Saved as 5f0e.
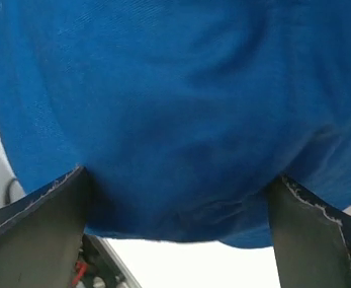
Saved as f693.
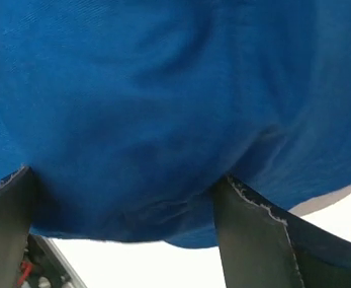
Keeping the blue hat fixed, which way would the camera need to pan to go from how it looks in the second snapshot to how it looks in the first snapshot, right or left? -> left
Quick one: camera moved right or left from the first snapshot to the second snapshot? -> right
